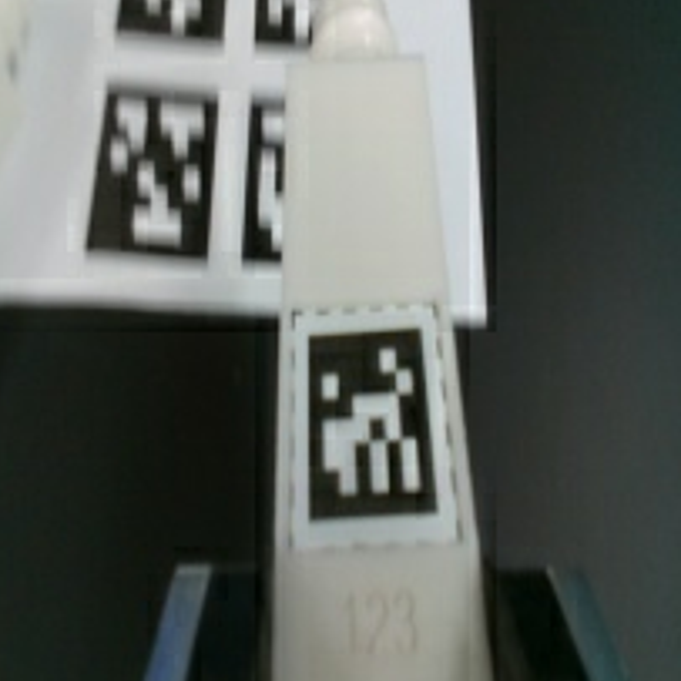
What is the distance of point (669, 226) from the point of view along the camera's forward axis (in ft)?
0.720

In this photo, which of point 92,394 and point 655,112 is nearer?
point 92,394

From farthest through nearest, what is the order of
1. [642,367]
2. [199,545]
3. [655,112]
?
[655,112] > [642,367] > [199,545]

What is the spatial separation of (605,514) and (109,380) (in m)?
0.183

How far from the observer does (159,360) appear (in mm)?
198

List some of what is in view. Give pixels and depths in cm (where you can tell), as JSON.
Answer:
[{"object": "marker board", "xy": [129, 159], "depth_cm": 21.6}, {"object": "gripped leg", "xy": [370, 259]}]

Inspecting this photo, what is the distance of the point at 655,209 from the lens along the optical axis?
0.725ft

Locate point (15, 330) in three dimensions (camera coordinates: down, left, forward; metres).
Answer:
(-0.002, 0.122, 0.199)

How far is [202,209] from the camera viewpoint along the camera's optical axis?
211 millimetres

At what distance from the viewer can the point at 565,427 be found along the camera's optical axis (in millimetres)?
199

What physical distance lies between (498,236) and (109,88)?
0.543 feet

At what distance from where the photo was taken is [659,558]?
0.190m

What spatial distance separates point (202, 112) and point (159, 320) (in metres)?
0.054

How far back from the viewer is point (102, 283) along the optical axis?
0.204 m

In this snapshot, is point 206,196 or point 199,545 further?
point 206,196

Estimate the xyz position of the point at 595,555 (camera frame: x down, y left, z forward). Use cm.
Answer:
(4.3, -9.1, 19.0)

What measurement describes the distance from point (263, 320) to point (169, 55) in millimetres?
82

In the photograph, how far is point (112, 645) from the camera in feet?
0.581
